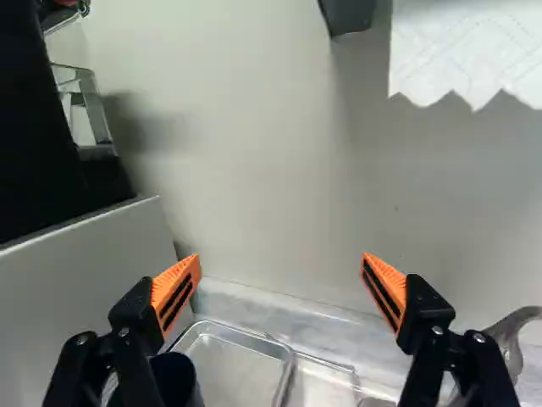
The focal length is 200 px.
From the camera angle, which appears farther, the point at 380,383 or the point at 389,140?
the point at 380,383

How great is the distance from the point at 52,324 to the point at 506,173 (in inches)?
22.42

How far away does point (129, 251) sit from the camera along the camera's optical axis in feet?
1.019

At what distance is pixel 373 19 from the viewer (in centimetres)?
22.8

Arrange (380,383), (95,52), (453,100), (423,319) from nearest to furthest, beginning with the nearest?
(423,319)
(453,100)
(380,383)
(95,52)

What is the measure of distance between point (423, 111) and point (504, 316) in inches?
12.94

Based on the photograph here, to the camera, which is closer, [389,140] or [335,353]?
[389,140]

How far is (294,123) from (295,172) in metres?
0.073

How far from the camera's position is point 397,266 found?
32.1 centimetres

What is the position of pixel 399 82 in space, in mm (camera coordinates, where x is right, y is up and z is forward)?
(56, 60, 93)

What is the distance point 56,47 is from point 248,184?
346mm

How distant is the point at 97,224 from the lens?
0.268m

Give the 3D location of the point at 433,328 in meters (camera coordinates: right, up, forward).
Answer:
(0.079, -0.060, 0.101)

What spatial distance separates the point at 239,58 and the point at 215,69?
0.146ft

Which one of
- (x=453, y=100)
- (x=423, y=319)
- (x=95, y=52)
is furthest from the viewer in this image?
(x=95, y=52)

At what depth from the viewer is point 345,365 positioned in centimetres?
37.6

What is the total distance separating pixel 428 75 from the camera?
0.089 meters

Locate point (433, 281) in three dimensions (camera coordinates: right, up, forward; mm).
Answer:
(240, -109, 309)

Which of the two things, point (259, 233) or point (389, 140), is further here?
point (259, 233)

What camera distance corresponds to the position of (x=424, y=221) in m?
0.285

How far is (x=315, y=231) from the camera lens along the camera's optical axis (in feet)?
1.148

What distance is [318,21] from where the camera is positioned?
24.9 cm

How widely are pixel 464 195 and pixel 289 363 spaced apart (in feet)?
1.263
